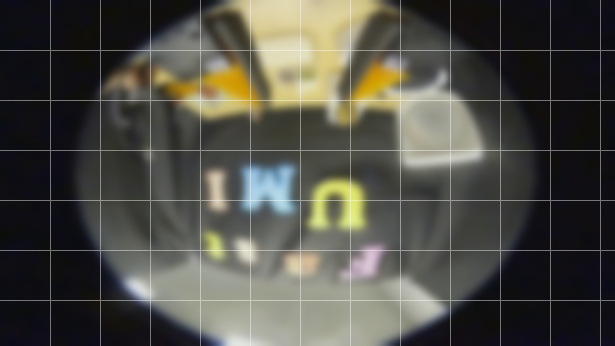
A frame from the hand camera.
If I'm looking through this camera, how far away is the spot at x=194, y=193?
About 994 millimetres
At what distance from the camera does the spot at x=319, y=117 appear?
About 954 millimetres
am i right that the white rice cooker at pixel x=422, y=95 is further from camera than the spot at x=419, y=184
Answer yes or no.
No
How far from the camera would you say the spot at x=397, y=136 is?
About 844 millimetres
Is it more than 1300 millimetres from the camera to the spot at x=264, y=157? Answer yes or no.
No
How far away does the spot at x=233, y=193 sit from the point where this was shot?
About 991 millimetres
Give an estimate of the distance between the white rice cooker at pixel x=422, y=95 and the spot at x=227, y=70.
About 520 millimetres
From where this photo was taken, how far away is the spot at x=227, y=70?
About 70 millimetres
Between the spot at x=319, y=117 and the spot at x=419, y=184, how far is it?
About 829 millimetres
